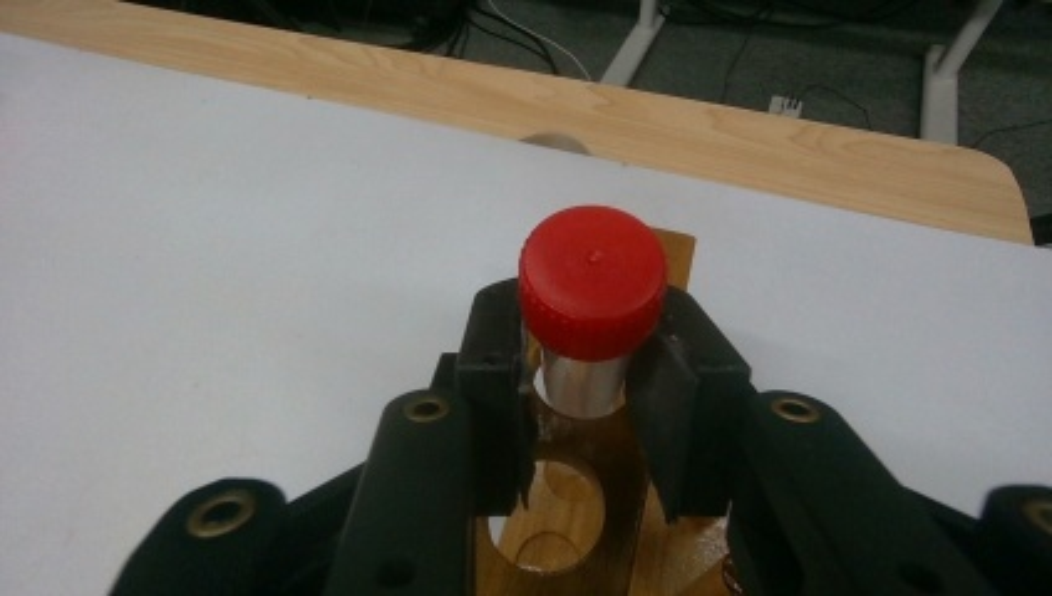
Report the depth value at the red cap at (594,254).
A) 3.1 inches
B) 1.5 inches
A
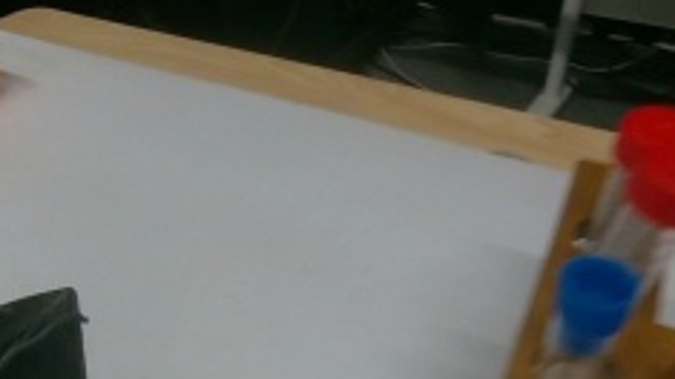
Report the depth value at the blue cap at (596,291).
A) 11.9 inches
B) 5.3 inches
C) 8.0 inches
B
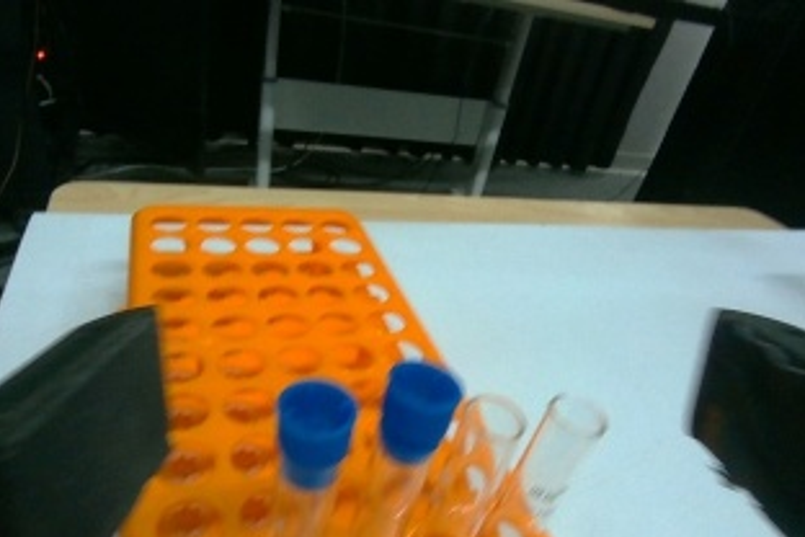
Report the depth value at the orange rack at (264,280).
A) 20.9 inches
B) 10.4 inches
B
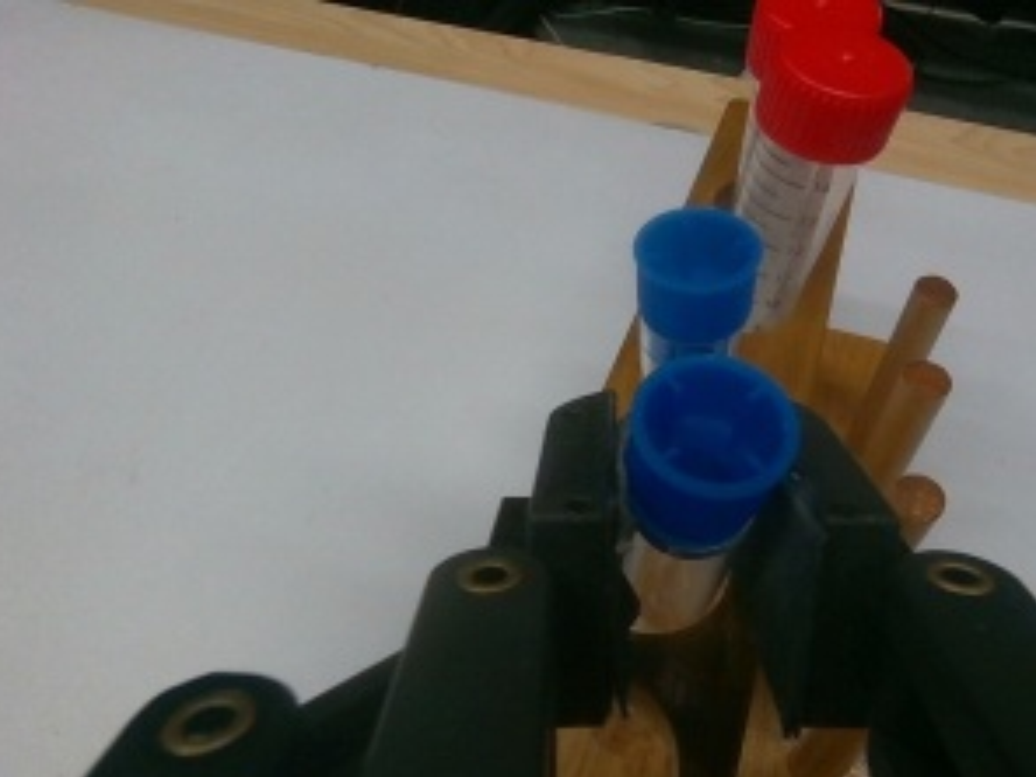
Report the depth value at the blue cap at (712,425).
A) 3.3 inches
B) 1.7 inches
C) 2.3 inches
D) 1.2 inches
A
